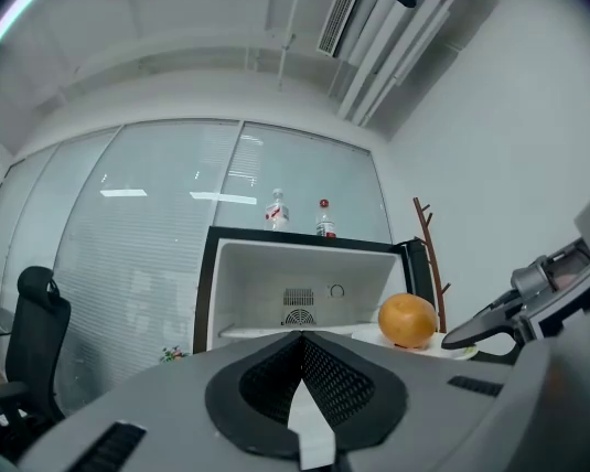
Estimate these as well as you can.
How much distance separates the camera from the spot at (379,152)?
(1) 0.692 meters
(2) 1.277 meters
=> (2) 1.277 meters
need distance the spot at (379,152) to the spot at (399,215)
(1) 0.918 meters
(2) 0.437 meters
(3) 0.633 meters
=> (3) 0.633 meters
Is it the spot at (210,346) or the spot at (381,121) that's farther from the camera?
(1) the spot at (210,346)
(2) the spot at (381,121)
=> (2) the spot at (381,121)
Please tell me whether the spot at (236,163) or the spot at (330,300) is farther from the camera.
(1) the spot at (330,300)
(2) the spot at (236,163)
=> (2) the spot at (236,163)
